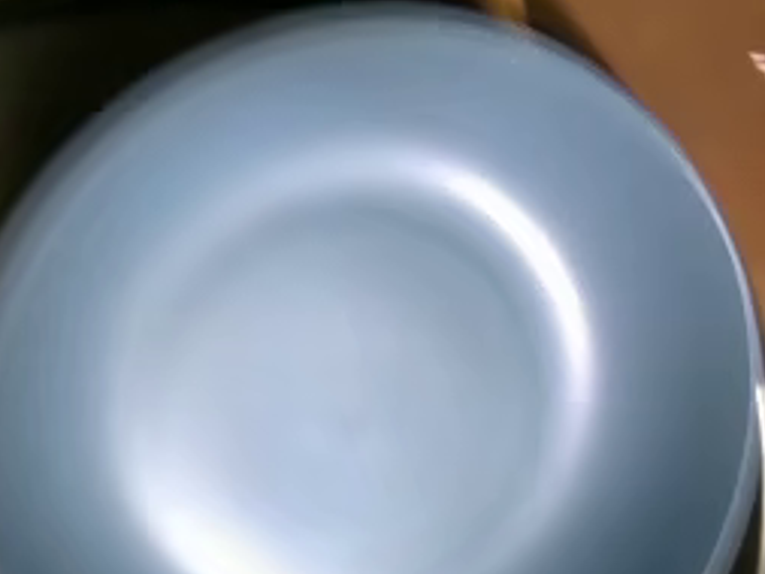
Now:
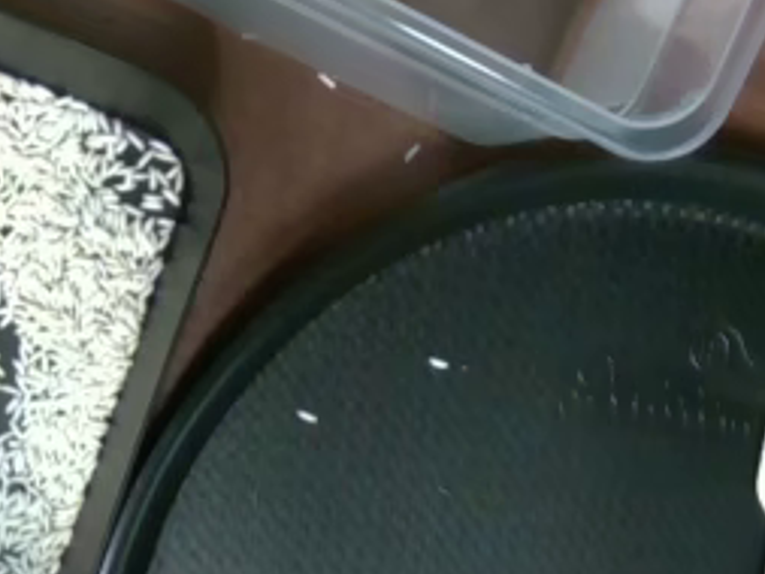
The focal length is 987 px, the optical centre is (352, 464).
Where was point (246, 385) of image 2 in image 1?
out of view
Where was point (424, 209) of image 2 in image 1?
out of view
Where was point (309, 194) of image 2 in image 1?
out of view
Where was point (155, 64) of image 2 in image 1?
out of view
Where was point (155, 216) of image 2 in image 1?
out of view
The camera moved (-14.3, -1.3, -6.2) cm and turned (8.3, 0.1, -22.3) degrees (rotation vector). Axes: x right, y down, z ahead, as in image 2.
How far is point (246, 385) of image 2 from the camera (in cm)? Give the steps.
Same point in image 1: out of view, so can't triangulate
Depth by eye ≈ 29.5 cm
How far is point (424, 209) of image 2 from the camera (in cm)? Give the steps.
Same point in image 1: out of view, so can't triangulate
Depth by eye ≈ 29.4 cm
